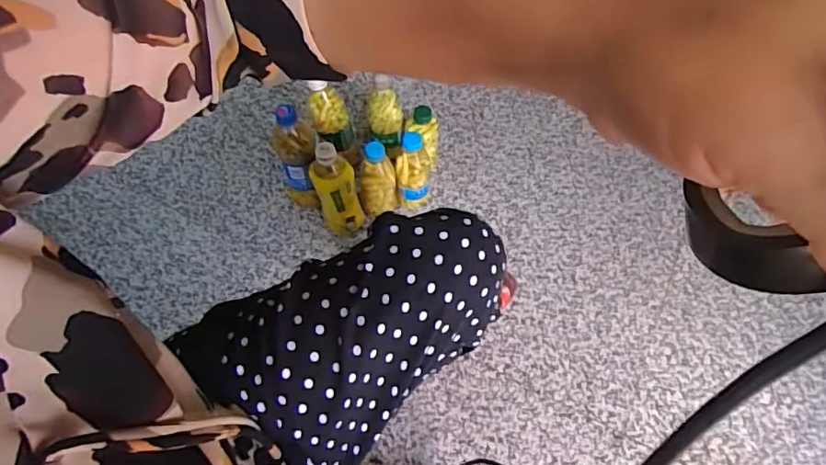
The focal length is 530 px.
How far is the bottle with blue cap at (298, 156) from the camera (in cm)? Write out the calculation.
Edge pixels: (291, 103), (298, 205)
Actual size ≈ 17.3 cm
Size in pixels = √((298 - 291)² + (205 - 103)²) = 102 px
Distance = focal length × actual size / size in pixels = 530 × 17.3 / 102 = 89.9 cm
